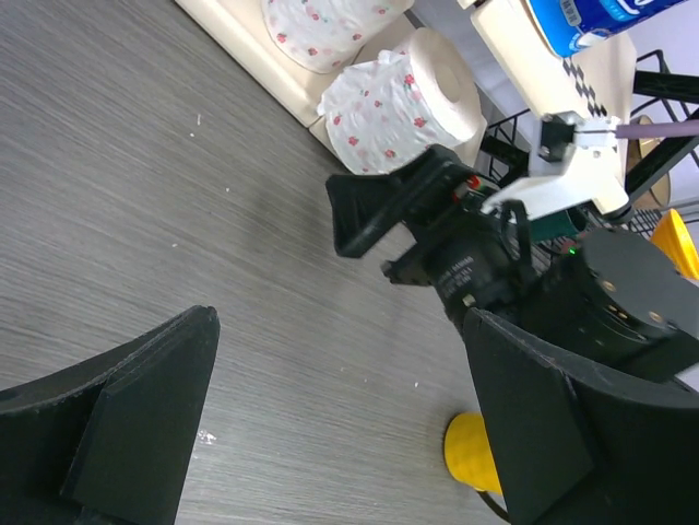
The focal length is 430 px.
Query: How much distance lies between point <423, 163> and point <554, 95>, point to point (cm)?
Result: 15.8cm
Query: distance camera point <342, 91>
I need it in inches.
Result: 16.0in
